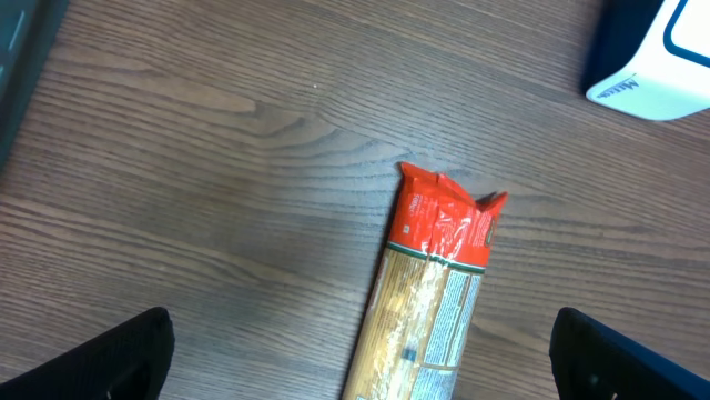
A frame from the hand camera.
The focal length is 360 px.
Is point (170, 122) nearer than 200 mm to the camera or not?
no
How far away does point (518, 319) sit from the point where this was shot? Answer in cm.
32.3 cm
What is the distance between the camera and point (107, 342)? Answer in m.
0.073 m
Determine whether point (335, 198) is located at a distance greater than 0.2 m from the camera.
yes
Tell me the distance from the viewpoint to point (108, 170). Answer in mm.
275 mm
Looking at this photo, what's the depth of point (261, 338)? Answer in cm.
29.3 cm
